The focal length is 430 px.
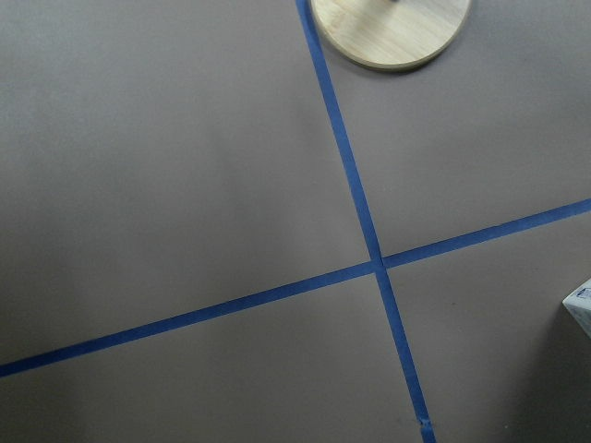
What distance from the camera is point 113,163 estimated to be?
35.1 cm

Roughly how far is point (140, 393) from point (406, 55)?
1.125 feet

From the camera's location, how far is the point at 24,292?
1.153 feet

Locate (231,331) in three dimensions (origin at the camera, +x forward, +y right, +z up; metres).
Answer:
(0.347, -0.052, -0.087)

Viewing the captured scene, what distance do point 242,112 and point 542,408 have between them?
0.338m

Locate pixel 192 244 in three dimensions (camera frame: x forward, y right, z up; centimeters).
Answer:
(34.9, -8.4, -1.6)

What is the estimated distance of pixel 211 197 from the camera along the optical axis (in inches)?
13.72

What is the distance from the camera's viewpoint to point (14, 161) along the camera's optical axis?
0.353 meters

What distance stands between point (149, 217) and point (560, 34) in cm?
36.3

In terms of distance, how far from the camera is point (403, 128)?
0.345 meters

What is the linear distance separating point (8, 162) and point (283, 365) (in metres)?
0.280

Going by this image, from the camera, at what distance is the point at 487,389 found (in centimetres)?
34.2

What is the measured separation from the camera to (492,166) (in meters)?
0.343

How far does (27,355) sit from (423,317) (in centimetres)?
32.4

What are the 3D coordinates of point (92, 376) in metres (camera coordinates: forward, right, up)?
(0.349, -0.166, -0.124)

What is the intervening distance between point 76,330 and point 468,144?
35.2 cm

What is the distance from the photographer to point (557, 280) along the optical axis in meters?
0.341

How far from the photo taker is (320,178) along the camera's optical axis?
13.64 inches
